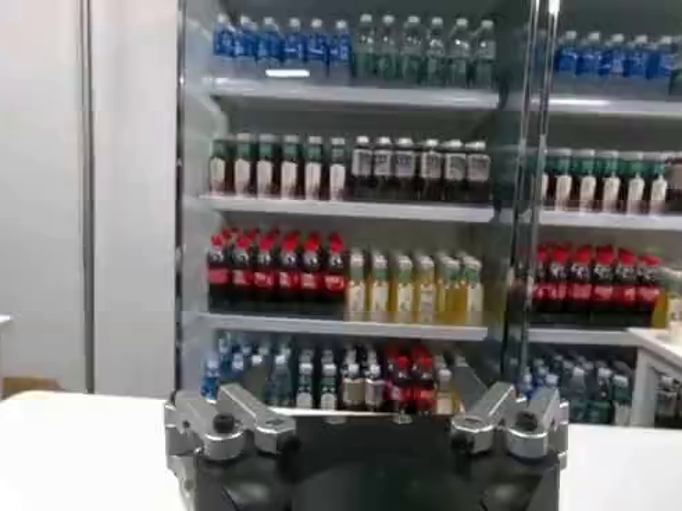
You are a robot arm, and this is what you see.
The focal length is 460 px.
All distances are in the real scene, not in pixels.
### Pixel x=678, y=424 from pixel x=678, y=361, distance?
Approx. 1.7 feet

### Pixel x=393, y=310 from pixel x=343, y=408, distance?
Approx. 1.1 feet

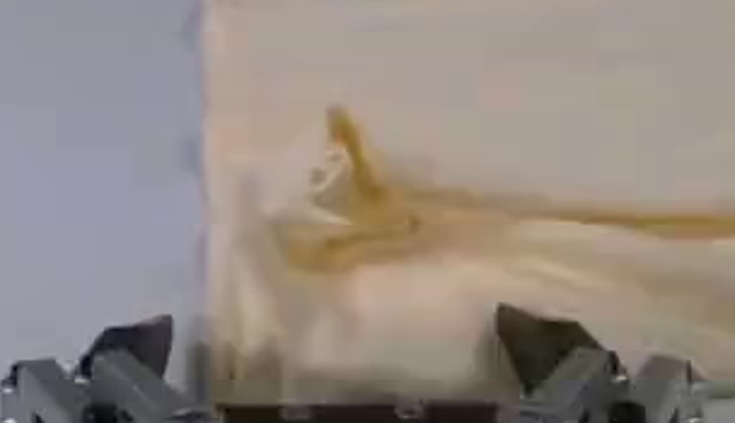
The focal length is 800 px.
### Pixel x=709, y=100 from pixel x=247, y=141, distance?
Approx. 0.6 feet

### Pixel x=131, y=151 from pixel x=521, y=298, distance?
Approx. 0.5 feet

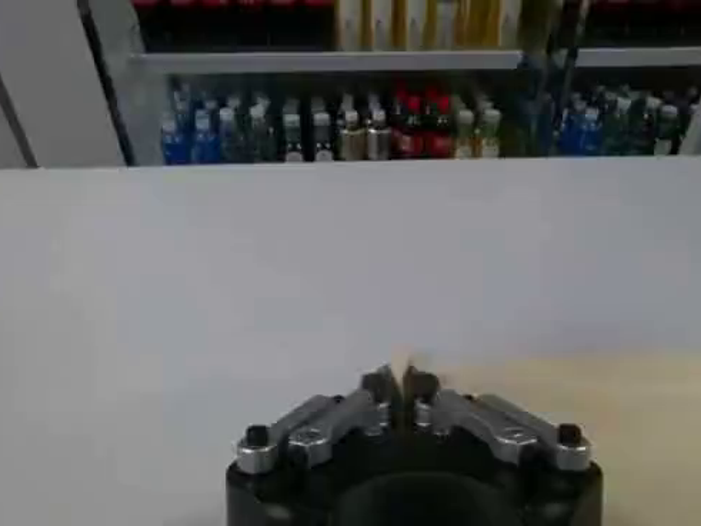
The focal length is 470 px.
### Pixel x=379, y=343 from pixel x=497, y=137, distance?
Approx. 3.6 feet

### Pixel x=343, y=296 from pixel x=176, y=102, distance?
Approx. 3.7 feet

